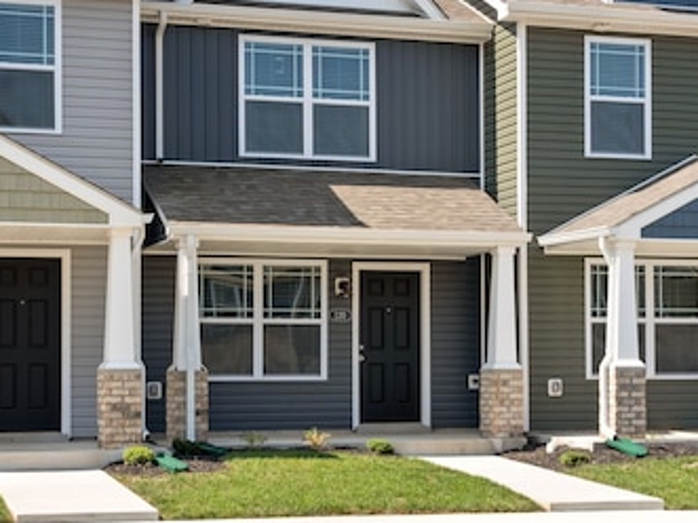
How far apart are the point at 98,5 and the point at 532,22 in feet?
19.2

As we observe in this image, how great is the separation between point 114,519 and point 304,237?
232 inches

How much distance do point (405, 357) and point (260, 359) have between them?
6.91ft

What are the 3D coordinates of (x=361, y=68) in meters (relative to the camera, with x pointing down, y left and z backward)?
(-2.67, -0.18, -21.52)

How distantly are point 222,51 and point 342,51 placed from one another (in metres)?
1.72

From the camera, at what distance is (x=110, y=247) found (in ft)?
59.4

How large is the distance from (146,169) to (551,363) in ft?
19.9

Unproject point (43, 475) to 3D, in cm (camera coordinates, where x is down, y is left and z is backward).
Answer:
(232, 332, -1695)

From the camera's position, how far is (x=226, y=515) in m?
14.7

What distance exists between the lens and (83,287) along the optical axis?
64.0 feet

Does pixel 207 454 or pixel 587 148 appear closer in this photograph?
pixel 207 454

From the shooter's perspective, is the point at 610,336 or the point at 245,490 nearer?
the point at 245,490

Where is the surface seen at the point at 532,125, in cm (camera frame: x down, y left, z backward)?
(-185, -249, -2112)

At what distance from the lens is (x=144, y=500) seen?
597 inches

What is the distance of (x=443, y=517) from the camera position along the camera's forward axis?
49.4 ft

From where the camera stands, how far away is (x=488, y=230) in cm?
2005

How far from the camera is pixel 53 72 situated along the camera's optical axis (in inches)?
758

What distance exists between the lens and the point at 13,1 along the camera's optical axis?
19164mm

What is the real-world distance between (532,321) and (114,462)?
21.1ft

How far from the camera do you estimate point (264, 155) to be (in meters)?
21.0
